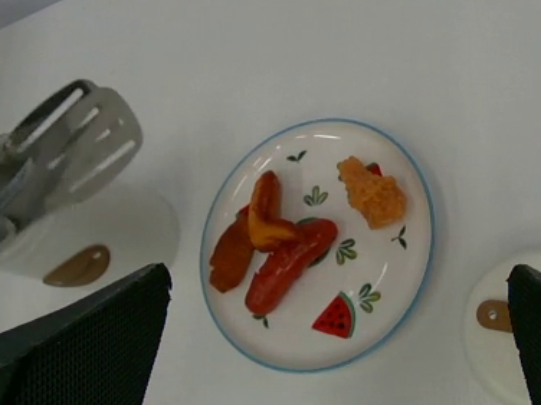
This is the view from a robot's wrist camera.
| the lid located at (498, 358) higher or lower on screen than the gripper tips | lower |
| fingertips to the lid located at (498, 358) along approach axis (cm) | 6.9 |
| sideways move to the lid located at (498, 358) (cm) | 9.9 right |
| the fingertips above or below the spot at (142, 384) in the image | above |
